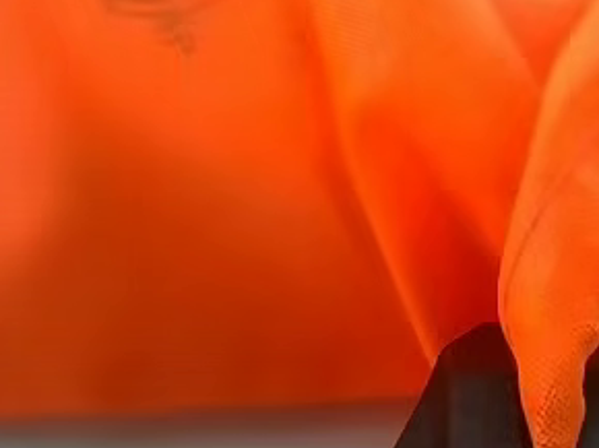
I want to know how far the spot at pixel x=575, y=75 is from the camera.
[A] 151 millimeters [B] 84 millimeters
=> [B]
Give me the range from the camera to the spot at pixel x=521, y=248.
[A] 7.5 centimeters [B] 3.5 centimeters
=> [A]
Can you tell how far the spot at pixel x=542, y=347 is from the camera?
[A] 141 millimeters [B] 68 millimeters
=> [B]
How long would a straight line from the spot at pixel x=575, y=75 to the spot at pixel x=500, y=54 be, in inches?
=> 0.7 inches
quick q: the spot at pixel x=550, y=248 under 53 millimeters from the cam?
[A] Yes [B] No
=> [B]
